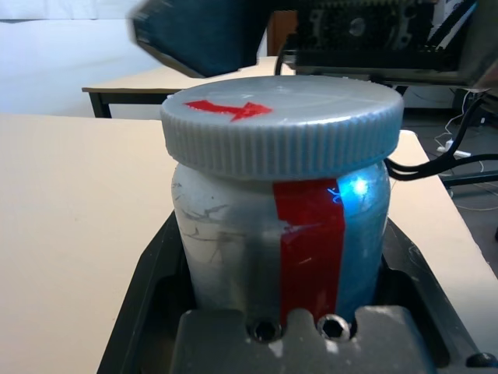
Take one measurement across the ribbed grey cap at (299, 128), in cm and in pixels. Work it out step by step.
Actual size ≈ 5.4 cm
Opposite edges: (163, 128), (400, 128)
Apparent size = 400 - 163 = 237 px
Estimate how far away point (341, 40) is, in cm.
12.8
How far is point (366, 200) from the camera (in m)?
0.069
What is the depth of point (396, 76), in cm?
12.5
